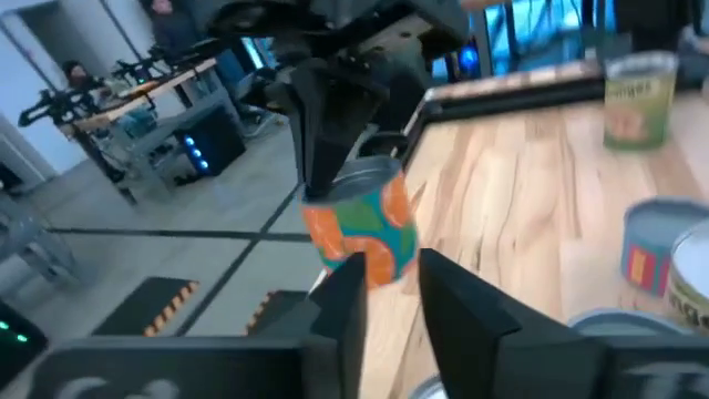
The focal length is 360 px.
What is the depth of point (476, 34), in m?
1.828
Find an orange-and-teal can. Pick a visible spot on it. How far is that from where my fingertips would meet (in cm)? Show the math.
Where the fingertips would meet: at (391, 265), depth ≈ 11.0 cm
Orange-and-teal can: at (362, 226), depth ≈ 18.5 cm
Ahead = object depth - fingertip depth = 18.5 - 11.0 = 7.5 cm
Right of the fingertips ≈ -0.8 cm
Down from the fingertips ≈ -0.7 cm
Straight-line distance = √(ahead² + right² + down²) = √(7.5² + (-0.8)² + (-0.7)²) = 7.6 cm
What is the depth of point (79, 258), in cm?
288.9
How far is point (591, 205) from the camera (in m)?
0.406
